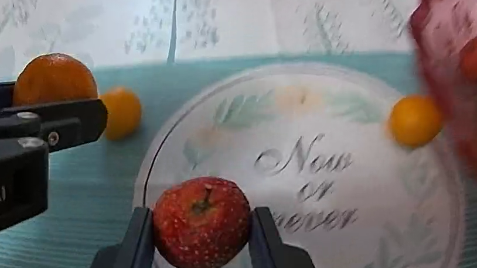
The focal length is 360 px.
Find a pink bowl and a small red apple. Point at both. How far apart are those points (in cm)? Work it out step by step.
Pink bowl: pixel (471, 4), depth ≈ 20.9 cm
Small red apple: pixel (201, 216), depth ≈ 10.2 cm
Offset across the image ≈ 24.2 cm
Depth offset = 20.9 - 10.2 = 10.7 cm
Distance = sqrt(offset across the image^2 + depth offset^2) = sqrt(24.2^2 + 10.7^2) = 26.5 cm
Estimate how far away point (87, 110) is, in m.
0.14
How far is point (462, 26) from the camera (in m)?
0.21
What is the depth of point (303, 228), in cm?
18.4
